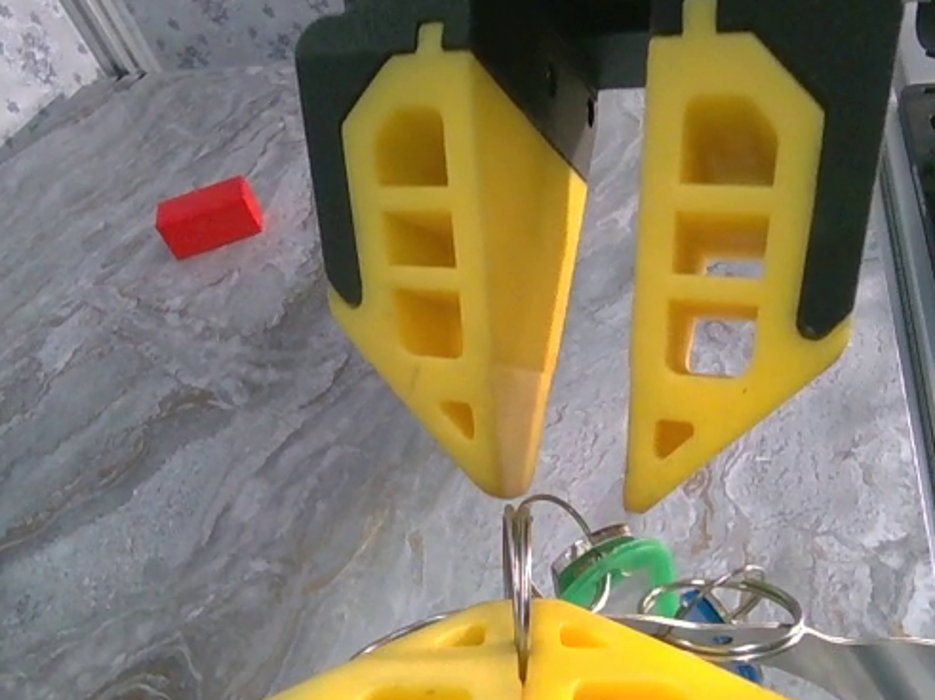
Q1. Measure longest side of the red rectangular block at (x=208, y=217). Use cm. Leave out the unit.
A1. 6.5

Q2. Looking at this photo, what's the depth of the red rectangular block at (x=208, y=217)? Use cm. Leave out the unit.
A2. 48.1

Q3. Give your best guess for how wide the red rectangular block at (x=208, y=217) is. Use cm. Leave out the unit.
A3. 3.9

